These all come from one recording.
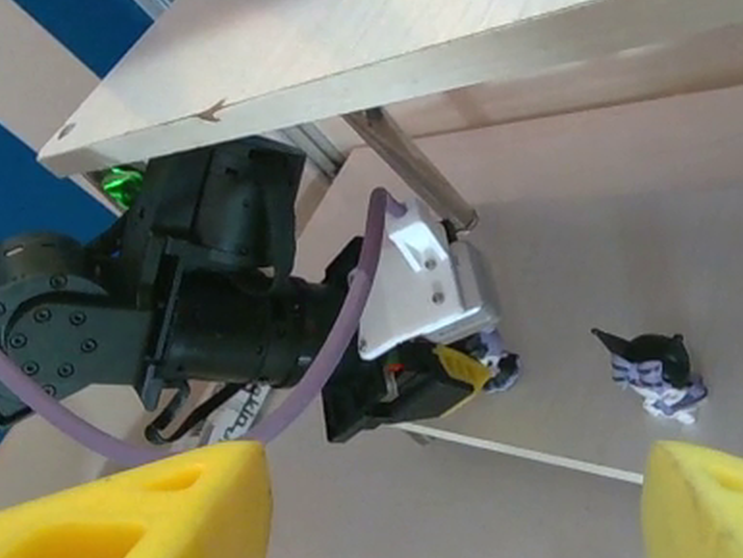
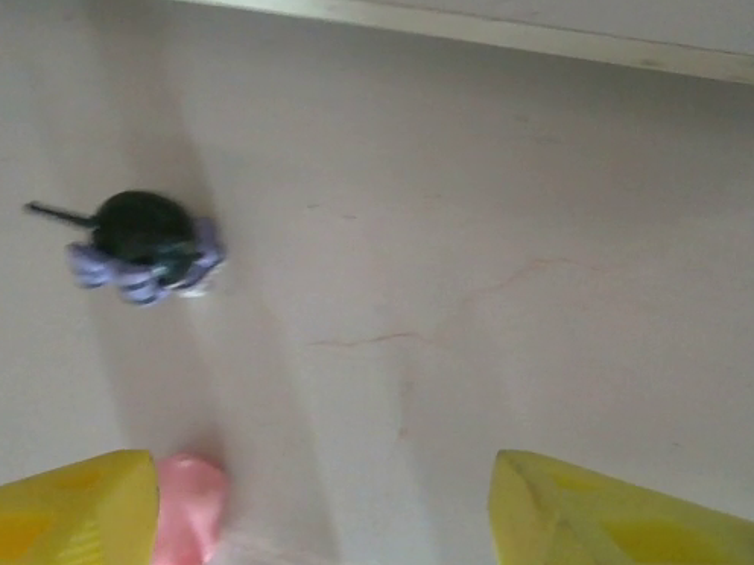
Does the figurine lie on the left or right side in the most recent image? Left.
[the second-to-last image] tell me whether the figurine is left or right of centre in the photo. Right.
